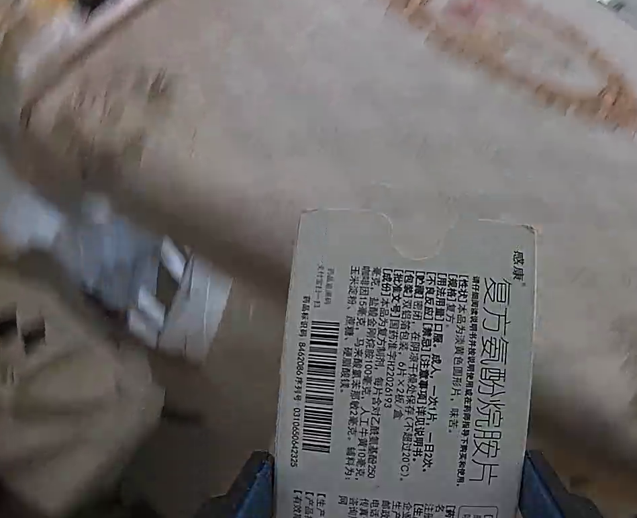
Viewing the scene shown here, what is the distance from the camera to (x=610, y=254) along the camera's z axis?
274 mm

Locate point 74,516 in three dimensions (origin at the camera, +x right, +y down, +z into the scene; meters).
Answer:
(-0.473, 0.417, 0.544)

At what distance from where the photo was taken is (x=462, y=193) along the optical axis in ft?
0.944

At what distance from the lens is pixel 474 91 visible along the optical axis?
0.337 metres

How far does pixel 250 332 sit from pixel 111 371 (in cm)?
50.4

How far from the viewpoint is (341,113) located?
1.033 feet

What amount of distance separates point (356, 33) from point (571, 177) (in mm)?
241

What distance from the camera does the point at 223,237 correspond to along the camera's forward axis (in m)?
0.280

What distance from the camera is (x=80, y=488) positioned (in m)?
0.457

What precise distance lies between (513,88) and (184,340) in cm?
85.1

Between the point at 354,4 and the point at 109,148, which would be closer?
the point at 109,148

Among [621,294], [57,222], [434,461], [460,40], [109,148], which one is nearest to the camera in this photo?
[434,461]

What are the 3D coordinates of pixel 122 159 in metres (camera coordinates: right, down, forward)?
(-0.158, -0.085, 0.299)

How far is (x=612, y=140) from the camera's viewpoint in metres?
0.331

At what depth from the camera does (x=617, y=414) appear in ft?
0.723

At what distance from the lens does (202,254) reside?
0.298 meters

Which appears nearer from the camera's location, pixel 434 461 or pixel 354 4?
pixel 434 461

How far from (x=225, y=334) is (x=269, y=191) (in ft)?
2.450

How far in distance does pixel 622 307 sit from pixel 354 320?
0.267 meters

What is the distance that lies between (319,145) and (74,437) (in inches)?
18.67

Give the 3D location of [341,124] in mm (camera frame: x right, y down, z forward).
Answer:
(15, -105, 310)

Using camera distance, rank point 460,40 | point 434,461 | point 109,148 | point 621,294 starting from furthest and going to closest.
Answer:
point 460,40, point 109,148, point 621,294, point 434,461

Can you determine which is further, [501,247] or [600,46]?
[600,46]
